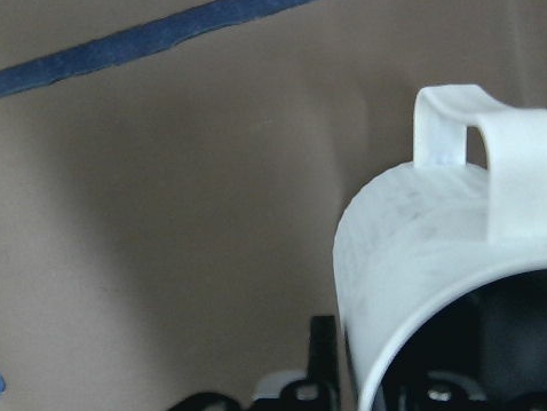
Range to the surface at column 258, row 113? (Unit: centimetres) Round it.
19 centimetres.

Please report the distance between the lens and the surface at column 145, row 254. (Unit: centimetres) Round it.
21 centimetres.

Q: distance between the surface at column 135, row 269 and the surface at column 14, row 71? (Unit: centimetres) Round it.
8 centimetres.

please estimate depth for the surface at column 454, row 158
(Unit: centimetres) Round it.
18 centimetres.

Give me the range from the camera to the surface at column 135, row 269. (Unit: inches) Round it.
8 inches.

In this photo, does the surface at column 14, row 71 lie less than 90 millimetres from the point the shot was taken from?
No.

